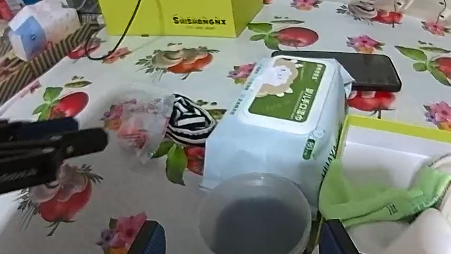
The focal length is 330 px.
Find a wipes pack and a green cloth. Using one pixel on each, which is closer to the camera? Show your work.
Wipes pack: at (282, 123), depth ≈ 24.1 cm
Green cloth: at (353, 204), depth ≈ 19.5 cm
Compare the depths: 19.5 < 24.1
Closer to the camera: green cloth
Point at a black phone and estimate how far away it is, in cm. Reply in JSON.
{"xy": [373, 73], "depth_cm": 36.8}
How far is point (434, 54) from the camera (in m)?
0.408
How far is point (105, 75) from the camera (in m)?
0.455
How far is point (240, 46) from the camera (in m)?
0.463
